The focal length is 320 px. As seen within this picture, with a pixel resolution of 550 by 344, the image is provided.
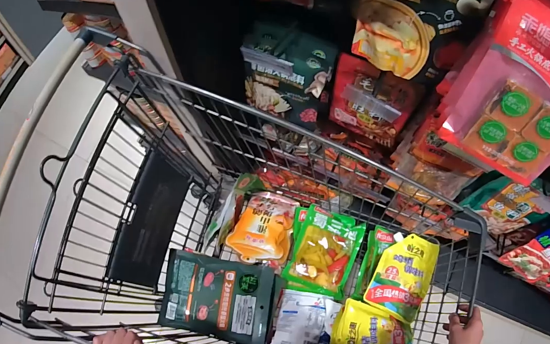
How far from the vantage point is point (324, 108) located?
31.51 inches

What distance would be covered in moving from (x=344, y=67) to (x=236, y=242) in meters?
0.453

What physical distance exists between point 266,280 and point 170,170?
32.3 centimetres

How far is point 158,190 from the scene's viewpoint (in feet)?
2.065

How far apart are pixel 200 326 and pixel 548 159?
2.405ft

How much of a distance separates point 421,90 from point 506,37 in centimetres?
28.9

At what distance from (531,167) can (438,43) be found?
0.770ft

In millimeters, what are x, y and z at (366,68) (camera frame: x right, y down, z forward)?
(169, -207, 581)

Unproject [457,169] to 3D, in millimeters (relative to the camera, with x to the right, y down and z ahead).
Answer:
(367, -16, 574)

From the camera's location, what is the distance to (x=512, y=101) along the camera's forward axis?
0.311 meters

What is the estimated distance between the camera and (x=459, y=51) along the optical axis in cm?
41.6

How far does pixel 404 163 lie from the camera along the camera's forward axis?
61.8cm

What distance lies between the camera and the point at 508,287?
0.994m

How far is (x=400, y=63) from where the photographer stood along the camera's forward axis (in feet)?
1.506

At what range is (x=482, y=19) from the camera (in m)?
0.356

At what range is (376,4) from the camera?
1.352 feet

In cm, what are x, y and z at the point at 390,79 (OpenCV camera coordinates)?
(21.5, -18.6, 57.8)
